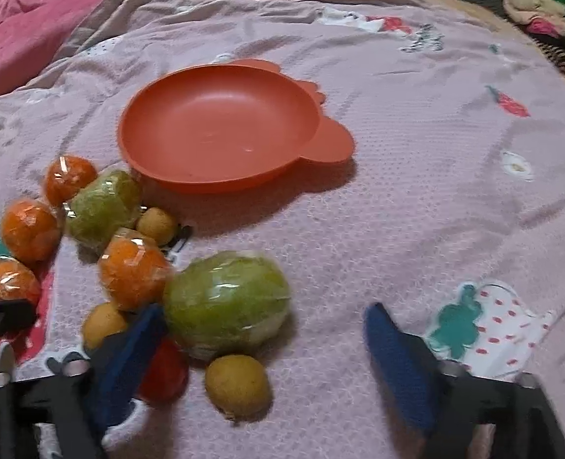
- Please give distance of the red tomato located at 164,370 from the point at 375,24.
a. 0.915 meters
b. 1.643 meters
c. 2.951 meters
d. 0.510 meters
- d
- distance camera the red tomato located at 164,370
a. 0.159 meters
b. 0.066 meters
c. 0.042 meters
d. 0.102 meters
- d
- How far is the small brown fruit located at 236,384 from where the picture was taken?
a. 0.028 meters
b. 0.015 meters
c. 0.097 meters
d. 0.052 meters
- c
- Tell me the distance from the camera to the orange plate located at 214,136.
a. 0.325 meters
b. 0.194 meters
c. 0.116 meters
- b
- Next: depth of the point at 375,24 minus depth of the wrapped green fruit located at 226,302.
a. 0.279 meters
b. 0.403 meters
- a
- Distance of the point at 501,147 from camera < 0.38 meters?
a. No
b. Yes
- b
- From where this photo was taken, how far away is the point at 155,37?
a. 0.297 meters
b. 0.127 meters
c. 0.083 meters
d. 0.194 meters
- a
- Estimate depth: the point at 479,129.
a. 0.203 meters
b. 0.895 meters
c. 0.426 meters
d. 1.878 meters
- a
